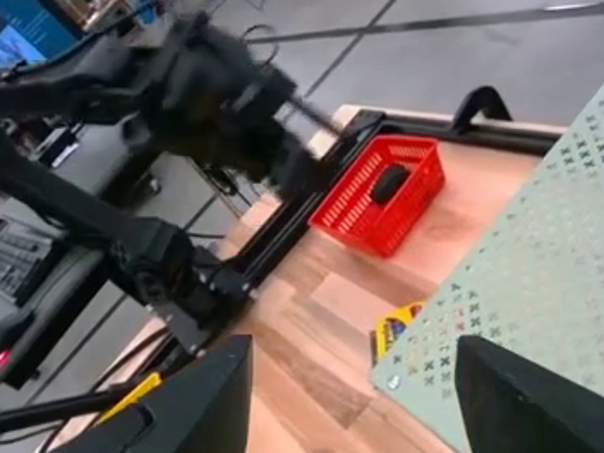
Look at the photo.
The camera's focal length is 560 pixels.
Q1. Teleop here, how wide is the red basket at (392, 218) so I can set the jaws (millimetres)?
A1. around 161mm

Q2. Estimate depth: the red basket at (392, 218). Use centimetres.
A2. around 63.3cm

